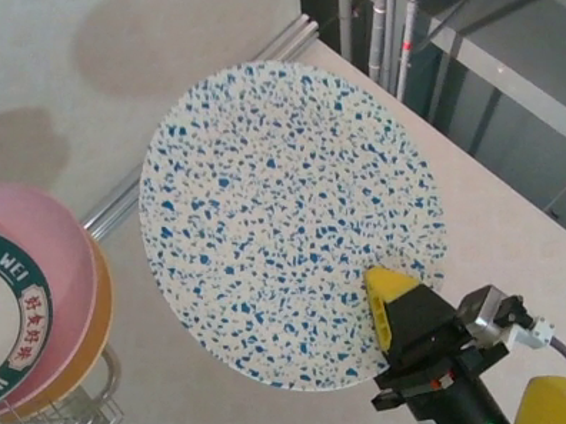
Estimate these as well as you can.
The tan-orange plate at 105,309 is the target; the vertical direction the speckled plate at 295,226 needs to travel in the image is down.
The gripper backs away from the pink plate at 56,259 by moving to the right.
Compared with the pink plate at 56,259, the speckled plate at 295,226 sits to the right in the photo.
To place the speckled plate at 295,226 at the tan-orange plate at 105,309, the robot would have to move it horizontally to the left in the image.
